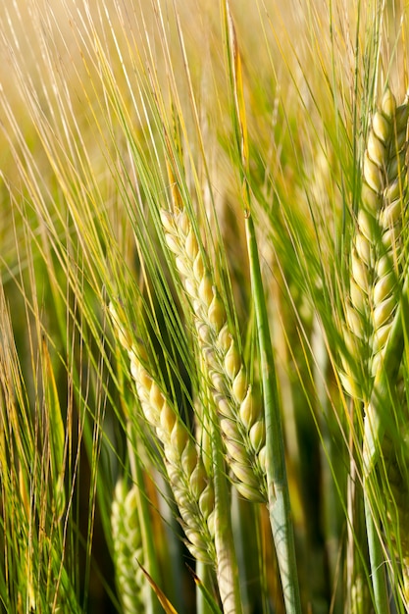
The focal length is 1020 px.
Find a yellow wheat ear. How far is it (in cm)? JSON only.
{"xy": [176, 452], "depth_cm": 24.2}
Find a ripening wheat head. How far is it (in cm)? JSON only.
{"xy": [222, 360], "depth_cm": 23.6}
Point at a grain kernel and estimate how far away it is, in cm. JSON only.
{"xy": [248, 410], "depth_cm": 23.4}
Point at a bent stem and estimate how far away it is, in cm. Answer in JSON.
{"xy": [275, 440], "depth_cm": 22.9}
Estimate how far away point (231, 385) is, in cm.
23.6
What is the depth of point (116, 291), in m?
0.248
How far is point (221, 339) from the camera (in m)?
0.233
